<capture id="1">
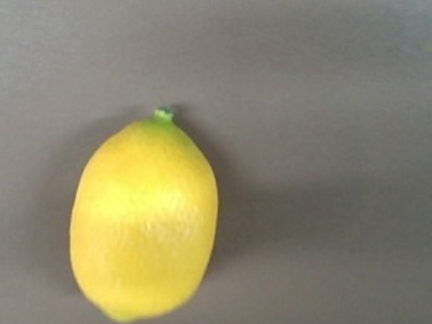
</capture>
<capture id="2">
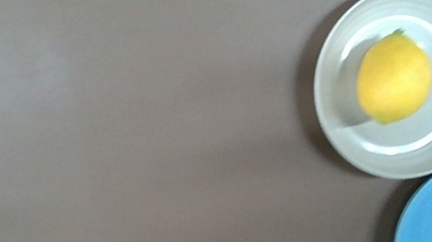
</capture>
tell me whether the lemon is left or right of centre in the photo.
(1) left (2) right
(2)
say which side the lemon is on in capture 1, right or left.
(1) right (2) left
(2)
